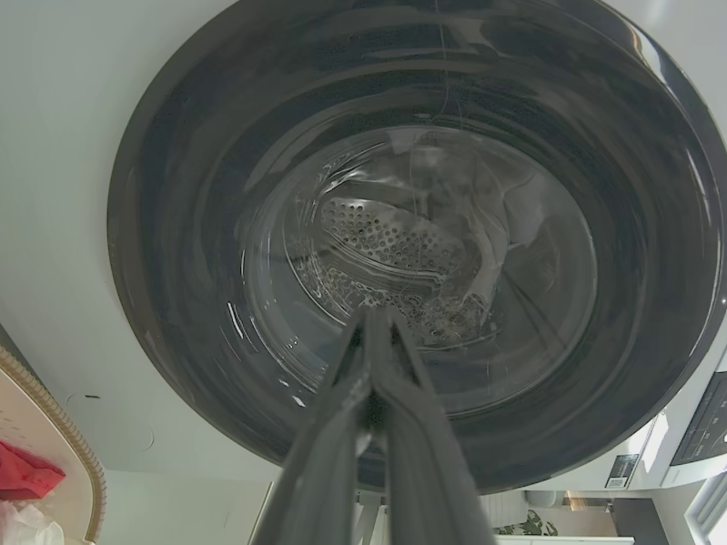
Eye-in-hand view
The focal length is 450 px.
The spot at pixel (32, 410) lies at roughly 40.9 centimetres from the camera.
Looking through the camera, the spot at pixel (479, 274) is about 41.3 centimetres away.
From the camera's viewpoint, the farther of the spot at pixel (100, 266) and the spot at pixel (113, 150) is the spot at pixel (100, 266).
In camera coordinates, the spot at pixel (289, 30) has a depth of 28.6 centimetres.
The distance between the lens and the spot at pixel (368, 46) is 28.8 centimetres.
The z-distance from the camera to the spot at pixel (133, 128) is 32.5 centimetres.
